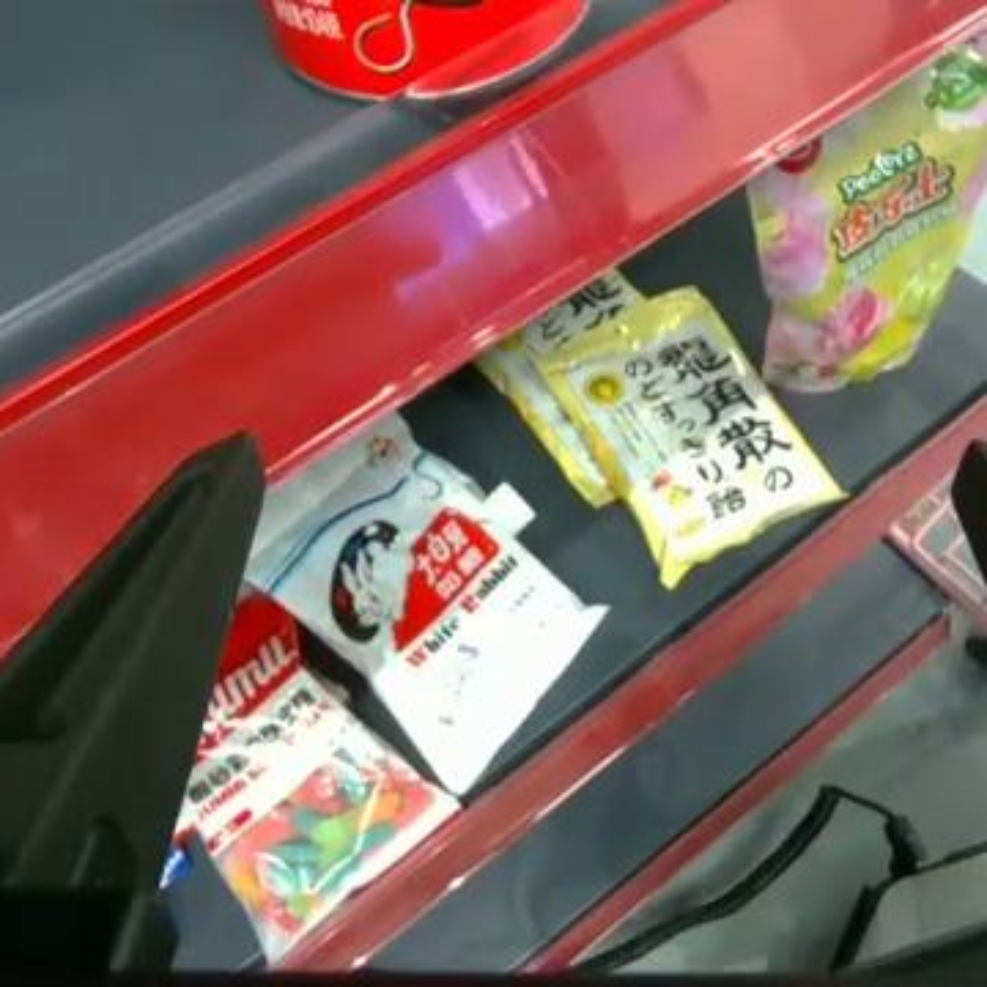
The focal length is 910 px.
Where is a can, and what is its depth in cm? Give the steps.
Pixel: (434, 50)
Opposite edges: (281, 49), (552, 49)
Apparent span = 552 − 281 = 271 px
Physical span ≈ 5.1 cm
Depth = focal length × physical span / apparent span = 910 × 5.1 / 271 = 17.1 cm
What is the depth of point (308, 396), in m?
0.17
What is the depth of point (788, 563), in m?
0.58
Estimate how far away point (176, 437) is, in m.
0.16
